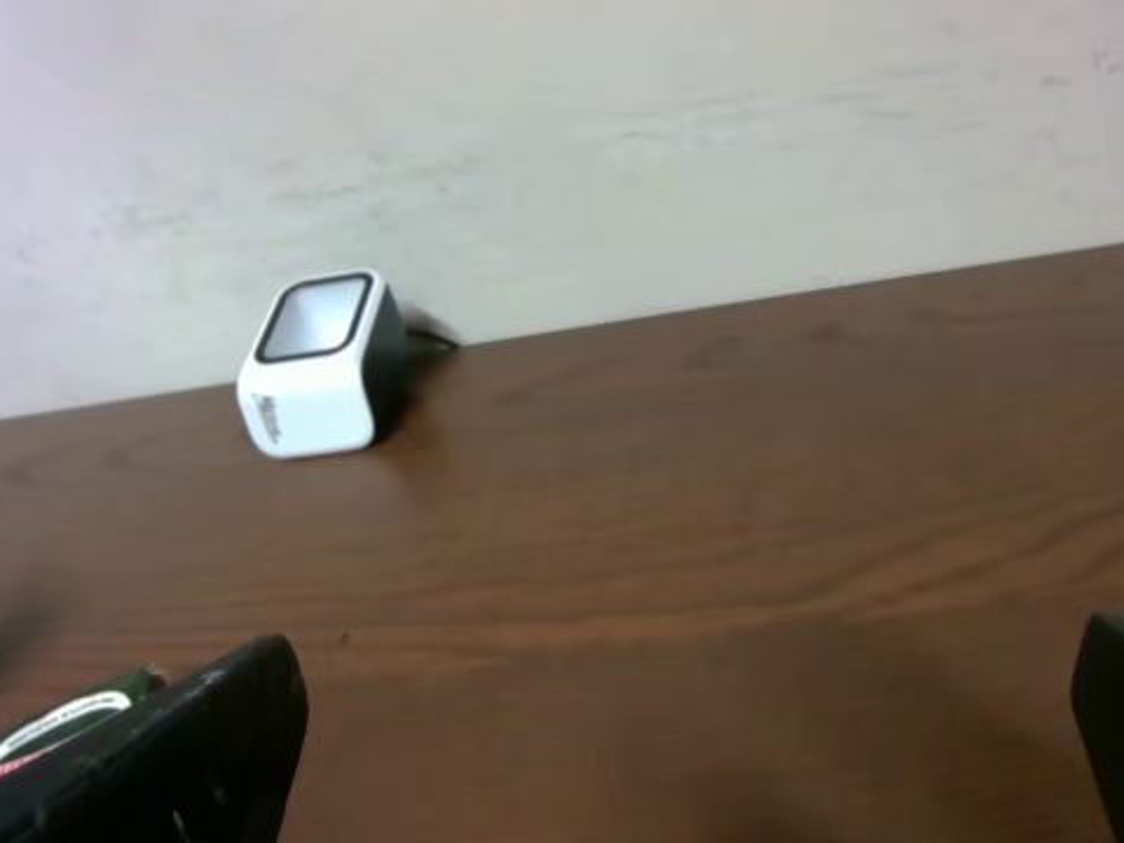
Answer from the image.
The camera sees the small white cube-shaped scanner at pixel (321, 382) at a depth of 48 centimetres.
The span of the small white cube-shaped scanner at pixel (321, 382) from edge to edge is 11 centimetres.
